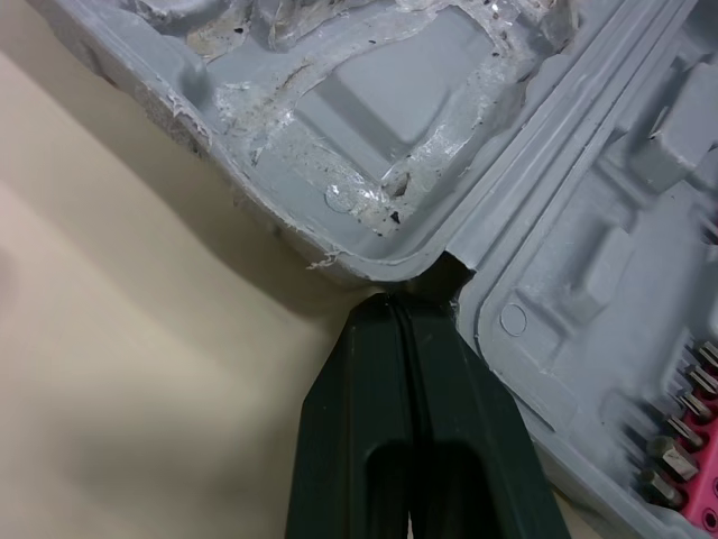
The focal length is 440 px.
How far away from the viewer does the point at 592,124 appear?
0.391 ft

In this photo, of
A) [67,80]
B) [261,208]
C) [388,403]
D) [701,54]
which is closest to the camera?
[388,403]

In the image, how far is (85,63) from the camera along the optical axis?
0.10m

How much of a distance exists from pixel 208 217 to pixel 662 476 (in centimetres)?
12.1

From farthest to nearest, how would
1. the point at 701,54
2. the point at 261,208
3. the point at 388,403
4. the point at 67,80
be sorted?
the point at 701,54 > the point at 67,80 > the point at 261,208 > the point at 388,403

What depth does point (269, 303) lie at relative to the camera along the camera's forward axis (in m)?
0.10

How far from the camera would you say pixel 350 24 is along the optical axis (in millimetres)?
120

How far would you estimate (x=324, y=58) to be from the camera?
114mm

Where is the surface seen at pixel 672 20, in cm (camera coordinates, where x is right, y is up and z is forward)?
(10.6, 8.4, 14.7)

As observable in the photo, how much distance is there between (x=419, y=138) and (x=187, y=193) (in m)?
0.06

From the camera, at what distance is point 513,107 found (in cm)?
12.2

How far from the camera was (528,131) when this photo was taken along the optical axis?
0.357 feet

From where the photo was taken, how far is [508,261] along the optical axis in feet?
0.31

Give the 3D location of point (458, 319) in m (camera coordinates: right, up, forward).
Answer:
(0.019, -0.009, 0.083)

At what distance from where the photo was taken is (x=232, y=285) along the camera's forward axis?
0.10m

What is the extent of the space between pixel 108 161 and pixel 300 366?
65 millimetres

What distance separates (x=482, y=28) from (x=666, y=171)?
71mm

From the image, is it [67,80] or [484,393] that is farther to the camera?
[67,80]

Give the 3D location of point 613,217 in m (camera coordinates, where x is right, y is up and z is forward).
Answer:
(0.071, 0.015, 0.123)

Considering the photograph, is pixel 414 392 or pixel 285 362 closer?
pixel 414 392

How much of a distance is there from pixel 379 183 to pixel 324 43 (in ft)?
0.14

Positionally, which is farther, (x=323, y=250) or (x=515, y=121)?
(x=515, y=121)

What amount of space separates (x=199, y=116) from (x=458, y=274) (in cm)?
5.9
